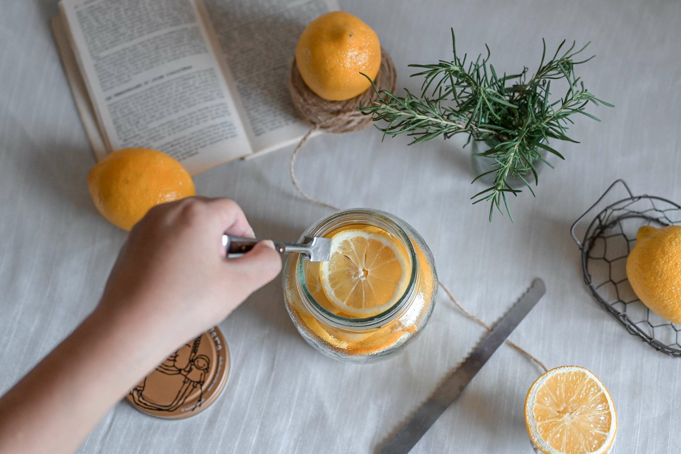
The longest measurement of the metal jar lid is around 85 mm.
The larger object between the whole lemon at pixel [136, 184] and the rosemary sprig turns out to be the rosemary sprig.
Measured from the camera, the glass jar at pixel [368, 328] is 427 mm away.
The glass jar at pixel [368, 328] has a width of 106 mm.
